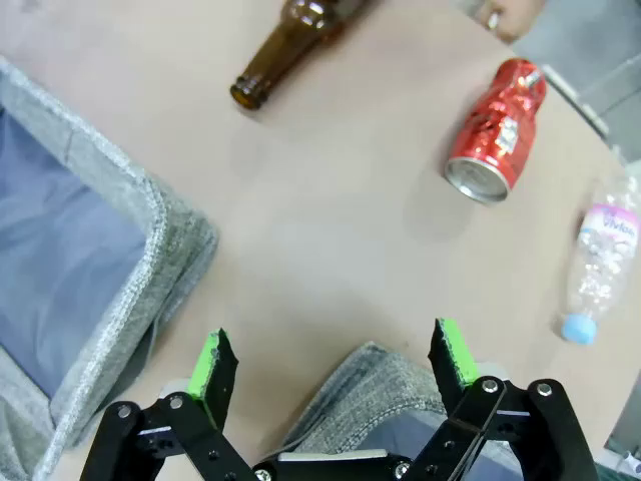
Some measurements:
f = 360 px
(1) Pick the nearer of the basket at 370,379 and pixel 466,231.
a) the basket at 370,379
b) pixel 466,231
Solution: a
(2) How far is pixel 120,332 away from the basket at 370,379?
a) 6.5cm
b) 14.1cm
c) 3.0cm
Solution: b
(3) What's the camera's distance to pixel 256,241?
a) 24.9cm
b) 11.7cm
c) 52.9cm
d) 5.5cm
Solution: a
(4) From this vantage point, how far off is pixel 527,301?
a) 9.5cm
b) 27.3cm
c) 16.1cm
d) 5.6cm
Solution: b
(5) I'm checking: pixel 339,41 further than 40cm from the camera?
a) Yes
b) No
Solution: b
